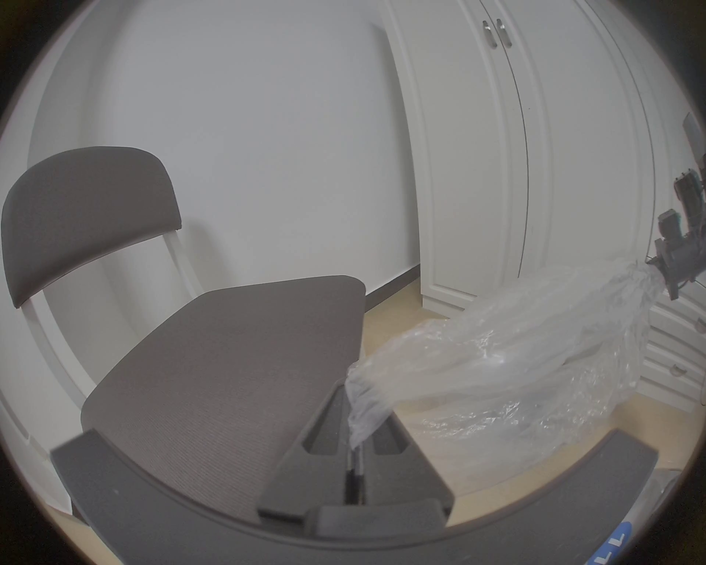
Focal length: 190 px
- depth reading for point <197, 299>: 12.6 inches
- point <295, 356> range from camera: 6.2 inches
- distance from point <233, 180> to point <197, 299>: 14.7 inches
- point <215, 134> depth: 15.3 inches
